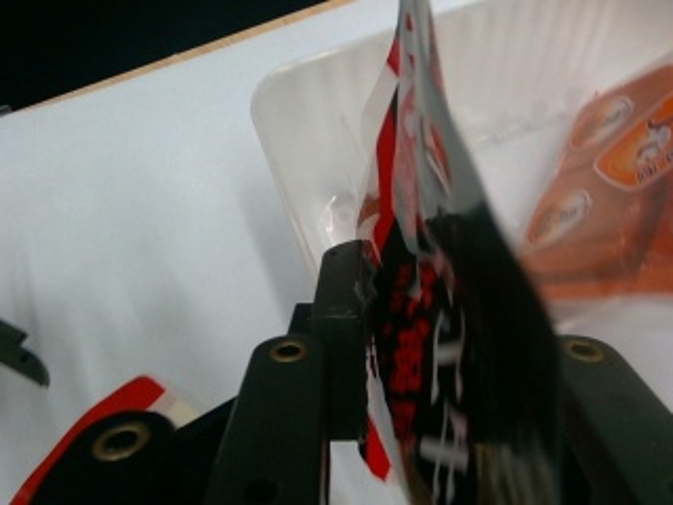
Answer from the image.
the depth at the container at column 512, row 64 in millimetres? 246 mm.
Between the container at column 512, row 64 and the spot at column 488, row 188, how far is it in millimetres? 70 mm.
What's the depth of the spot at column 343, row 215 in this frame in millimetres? 270 mm.
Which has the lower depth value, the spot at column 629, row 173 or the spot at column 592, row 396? The spot at column 592, row 396.
